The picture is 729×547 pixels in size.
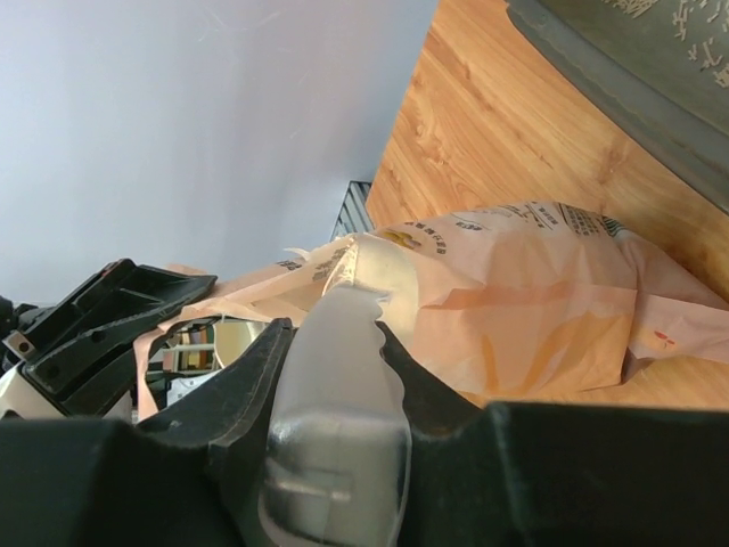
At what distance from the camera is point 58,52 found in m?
0.533

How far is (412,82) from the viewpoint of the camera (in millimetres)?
619

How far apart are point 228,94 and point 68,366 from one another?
0.453 metres

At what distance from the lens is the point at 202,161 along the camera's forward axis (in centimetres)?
68.8

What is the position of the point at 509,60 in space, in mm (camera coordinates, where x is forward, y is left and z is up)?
(456, -132, 195)

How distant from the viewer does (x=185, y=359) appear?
27.9cm

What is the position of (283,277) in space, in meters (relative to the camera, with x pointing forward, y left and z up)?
(0.264, 0.045, -0.002)

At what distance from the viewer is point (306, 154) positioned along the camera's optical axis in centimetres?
73.2

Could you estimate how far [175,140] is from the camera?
2.143 feet

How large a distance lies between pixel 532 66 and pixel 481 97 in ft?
0.233

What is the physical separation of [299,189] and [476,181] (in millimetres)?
354

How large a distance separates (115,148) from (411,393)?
26.45 inches

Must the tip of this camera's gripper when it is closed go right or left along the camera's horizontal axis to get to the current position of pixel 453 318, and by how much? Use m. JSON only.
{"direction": "right", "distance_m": 0.056}

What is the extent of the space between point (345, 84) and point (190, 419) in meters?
0.662

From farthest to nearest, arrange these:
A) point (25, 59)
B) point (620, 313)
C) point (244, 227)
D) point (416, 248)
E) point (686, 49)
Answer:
point (244, 227) > point (25, 59) > point (686, 49) > point (620, 313) > point (416, 248)

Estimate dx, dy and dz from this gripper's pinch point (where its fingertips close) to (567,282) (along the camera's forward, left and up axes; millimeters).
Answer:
(100, -117, 13)

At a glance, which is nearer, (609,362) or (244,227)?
(609,362)

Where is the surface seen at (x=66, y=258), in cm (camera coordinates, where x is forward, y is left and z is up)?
(73.5, 47.2, 2.4)

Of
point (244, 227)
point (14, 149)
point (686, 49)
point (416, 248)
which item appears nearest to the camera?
point (416, 248)

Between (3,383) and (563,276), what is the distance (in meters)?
0.328

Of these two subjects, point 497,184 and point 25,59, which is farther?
point 25,59

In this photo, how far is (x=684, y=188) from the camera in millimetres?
314

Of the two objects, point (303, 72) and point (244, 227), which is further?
point (244, 227)

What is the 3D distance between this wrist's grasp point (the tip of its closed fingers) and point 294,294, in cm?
11.5

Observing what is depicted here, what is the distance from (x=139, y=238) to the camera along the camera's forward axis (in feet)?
2.463

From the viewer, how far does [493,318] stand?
226 mm

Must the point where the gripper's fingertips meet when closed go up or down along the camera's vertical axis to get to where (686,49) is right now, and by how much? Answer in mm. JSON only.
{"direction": "up", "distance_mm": 152}
